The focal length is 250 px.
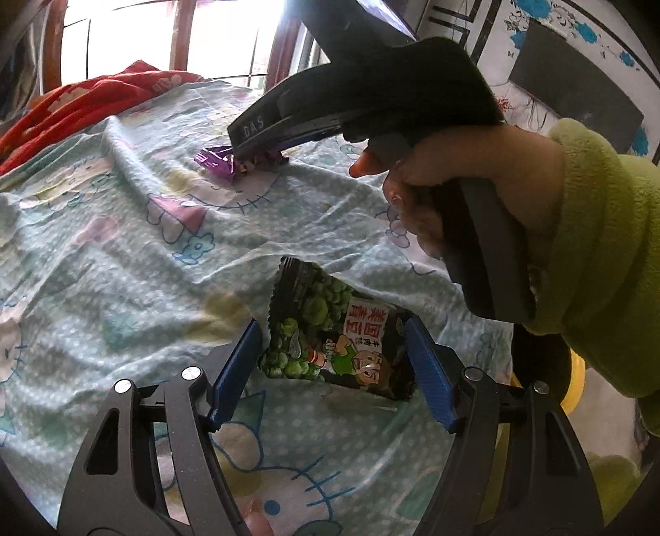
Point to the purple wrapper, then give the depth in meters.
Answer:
(222, 164), 0.185 meters

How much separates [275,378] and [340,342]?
0.110ft

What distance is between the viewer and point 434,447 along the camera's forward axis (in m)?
0.094

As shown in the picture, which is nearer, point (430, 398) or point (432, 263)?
point (430, 398)

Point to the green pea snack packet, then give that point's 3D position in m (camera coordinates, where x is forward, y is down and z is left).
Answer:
[330, 342], at (0.109, 0.035, 0.000)

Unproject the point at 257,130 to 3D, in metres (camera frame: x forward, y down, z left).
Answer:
(0.100, -0.059, 0.033)

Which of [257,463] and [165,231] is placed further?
[165,231]

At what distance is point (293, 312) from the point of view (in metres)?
0.113

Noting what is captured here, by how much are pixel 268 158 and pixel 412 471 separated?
0.242 meters

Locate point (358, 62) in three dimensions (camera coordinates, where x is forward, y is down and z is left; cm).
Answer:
(6.5, -6.7, -1.0)

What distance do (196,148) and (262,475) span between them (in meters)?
0.266

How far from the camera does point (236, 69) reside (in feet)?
4.445

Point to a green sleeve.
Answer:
(597, 247)

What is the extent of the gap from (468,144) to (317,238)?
0.117 metres

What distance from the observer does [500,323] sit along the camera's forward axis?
15.5 cm

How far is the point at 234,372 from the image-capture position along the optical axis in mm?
80

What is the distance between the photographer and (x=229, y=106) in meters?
0.299

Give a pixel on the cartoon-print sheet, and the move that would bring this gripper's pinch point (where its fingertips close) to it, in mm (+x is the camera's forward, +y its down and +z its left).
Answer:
[123,268], offset (-18, -31, 121)

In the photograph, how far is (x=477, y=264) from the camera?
0.103 meters

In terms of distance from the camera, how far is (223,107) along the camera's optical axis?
0.292 metres

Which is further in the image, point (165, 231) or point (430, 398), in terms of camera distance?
point (165, 231)
